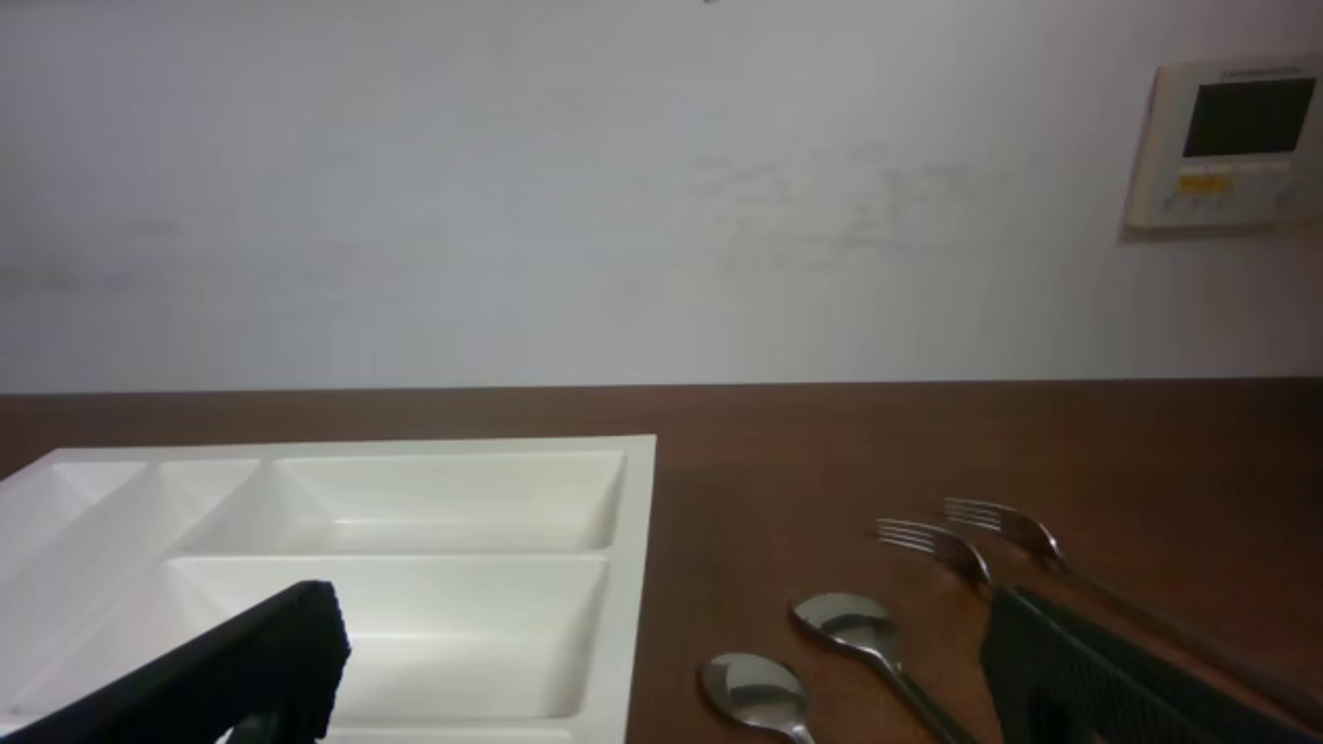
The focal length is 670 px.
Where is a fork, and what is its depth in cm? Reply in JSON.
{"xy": [985, 515], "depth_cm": 43.0}
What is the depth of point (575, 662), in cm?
33.7
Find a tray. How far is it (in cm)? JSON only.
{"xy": [499, 606], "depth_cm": 35.0}
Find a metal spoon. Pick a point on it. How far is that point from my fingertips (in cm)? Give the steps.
Where the fingertips would meet: pixel (654, 615), depth ≈ 9.5 cm
Metal spoon: pixel (755, 691), depth ≈ 31.5 cm
Ahead = object depth − fingertip depth = 31.5 − 9.5 = 22.0 cm
Right of the fingertips ≈ 4.7 cm
Down from the fingertips ≈ 11.7 cm
Straight-line distance = √(ahead² + right² + down²) = √(22.0² + 4.7² + 11.7²) = 25.4 cm
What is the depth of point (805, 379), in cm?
63.0
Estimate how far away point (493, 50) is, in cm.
54.5
